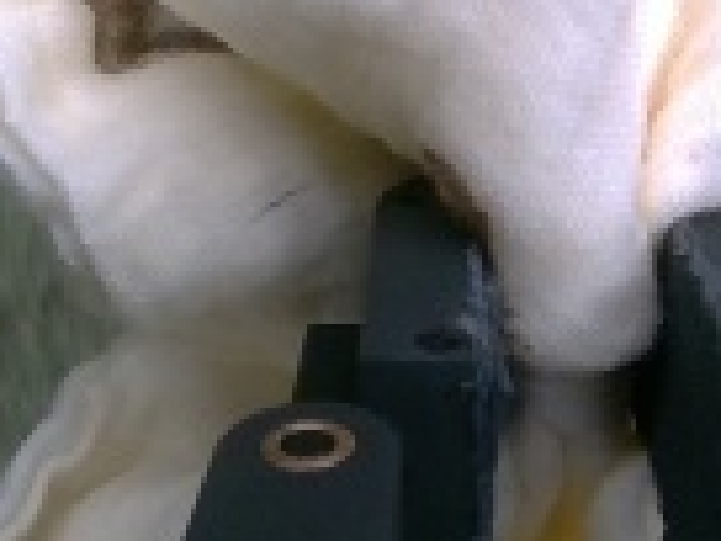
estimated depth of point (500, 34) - 3.5 in
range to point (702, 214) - 3.8 in
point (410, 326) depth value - 3.2 in
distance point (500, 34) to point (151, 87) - 1.6 in
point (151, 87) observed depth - 4.5 in
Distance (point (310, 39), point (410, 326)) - 1.1 in
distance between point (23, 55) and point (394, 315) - 2.0 in
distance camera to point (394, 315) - 3.3 in
